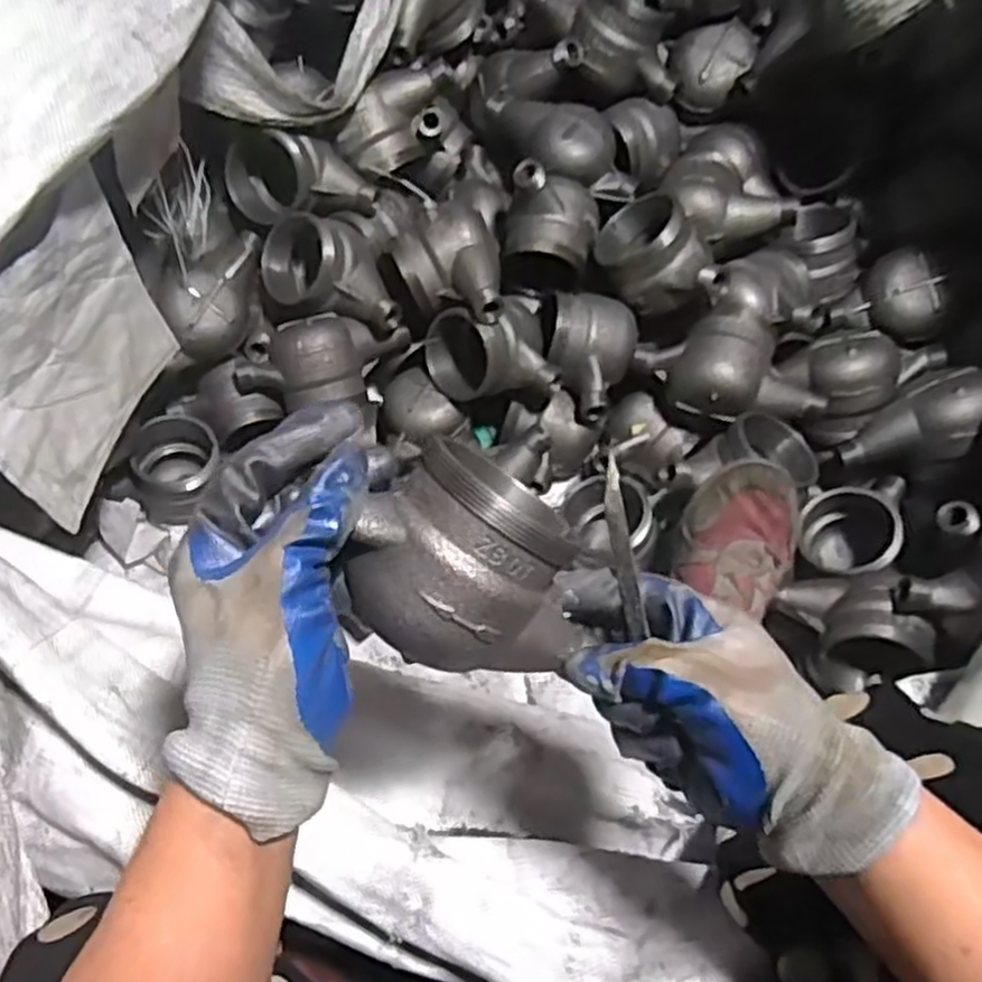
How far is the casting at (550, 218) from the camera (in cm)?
74.1
